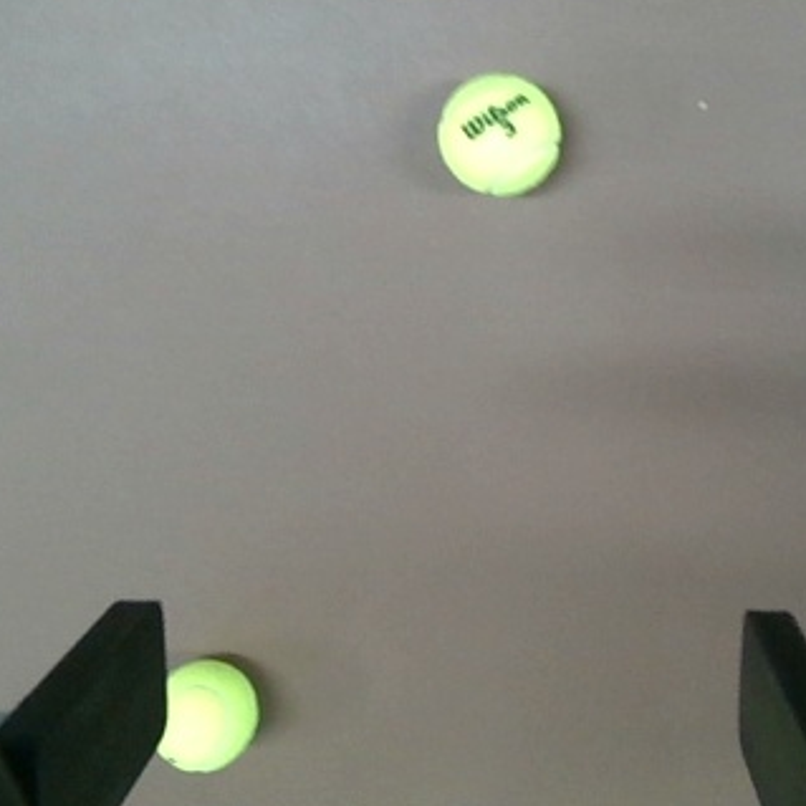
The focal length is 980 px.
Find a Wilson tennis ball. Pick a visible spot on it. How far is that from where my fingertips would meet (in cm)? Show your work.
Where the fingertips would meet: pixel (454, 666), depth ~ 16.4 cm
Wilson tennis ball: pixel (499, 135), depth ~ 53.7 cm
Forward = object depth - fingertip depth = 53.7 - 16.4 = 37.3 cm
Right of the fingertips ~ 0.1 cm
Down from the fingertips ~ -15.0 cm
Straight-line distance = sqrt(forward**2 + right**2 + down**2) = sqrt(37.3**2 + 0.1**2 + (-15.0)**2) = 40.2 cm
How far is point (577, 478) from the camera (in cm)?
63.4
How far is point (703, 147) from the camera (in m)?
0.60
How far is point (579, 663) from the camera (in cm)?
65.6
